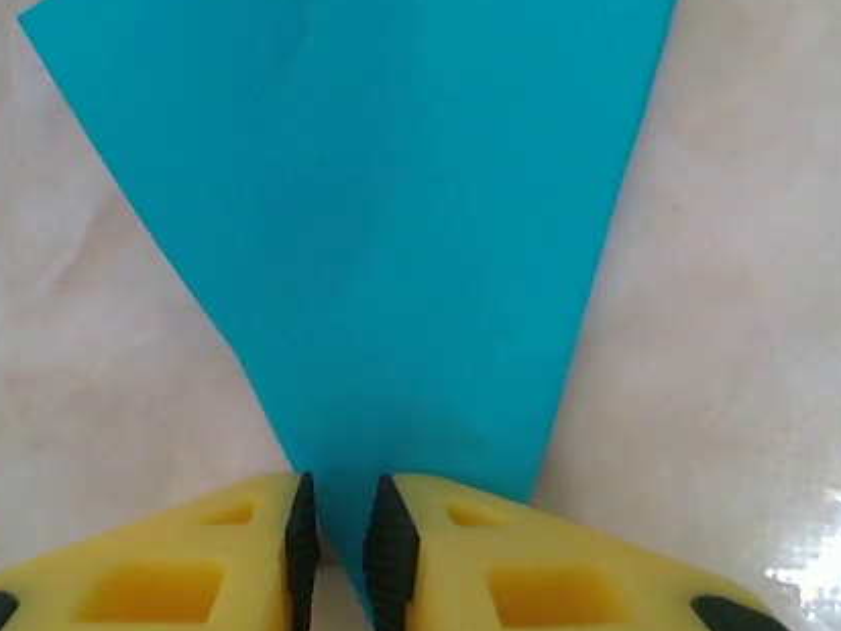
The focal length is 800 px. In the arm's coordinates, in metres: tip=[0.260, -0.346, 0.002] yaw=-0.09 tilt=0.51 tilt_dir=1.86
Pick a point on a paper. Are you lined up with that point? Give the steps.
Paper: pixel (404, 94)
Spot straight below the gripper: (356, 514)
Error right in the picture ~ 0.007 m
Error up in the picture ~ 0.048 m
Picture right, in the arm's axes = (cos(yaw), sin(yaw)) = (cos(-0.09), sin(-0.09)) = (0.996, -0.090)
Picture up, in the arm's axes = (-sin(yaw), cos(yaw)) = (0.090, 0.996)
Move = error right * picture right + error up * picture up = 0.007 * (0.996, -0.090) + 0.048 * (0.090, 0.996) = (0.011, 0.047) m
New position = tip + move = (0.260, -0.346) + (0.011, 0.047) = (0.271, -0.299) m
Length of the move = sqrt(0.011**2 + 0.047**2) = 0.048 m
Lined up (within 0.02 m)? 0.048 >= 0.02, so no
